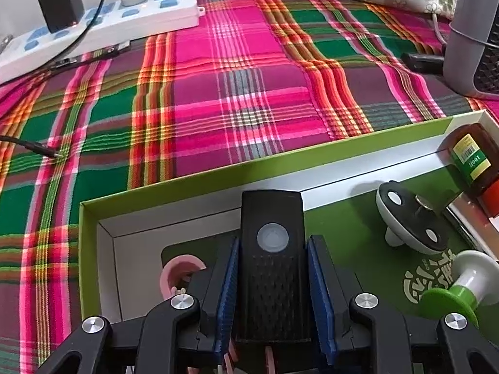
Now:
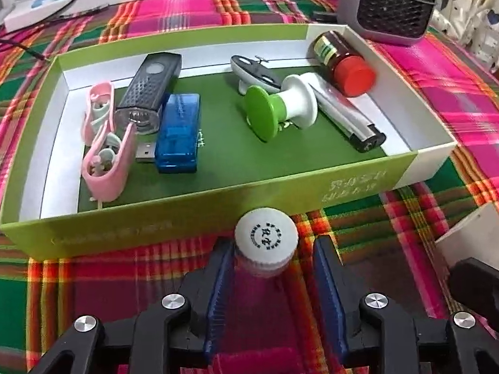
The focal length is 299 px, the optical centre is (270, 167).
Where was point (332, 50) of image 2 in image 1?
[485, 163]
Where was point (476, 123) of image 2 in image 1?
out of view
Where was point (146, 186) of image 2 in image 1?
out of view
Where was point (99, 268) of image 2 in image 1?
out of view
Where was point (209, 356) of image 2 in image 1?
on the gripper
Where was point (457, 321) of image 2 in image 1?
on the gripper
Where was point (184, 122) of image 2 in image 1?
hidden
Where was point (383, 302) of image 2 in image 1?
on the gripper
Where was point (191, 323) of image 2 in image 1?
on the gripper
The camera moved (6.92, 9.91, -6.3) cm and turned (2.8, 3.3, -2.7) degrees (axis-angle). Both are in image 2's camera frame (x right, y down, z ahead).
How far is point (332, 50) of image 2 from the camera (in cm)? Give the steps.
In image 1: (485, 163)
Lens distortion: too large to triangulate
Depth by eye ≈ 21.1 cm
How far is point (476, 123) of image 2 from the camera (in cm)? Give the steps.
In image 1: out of view, so can't triangulate
Depth by eye ≈ 22.9 cm
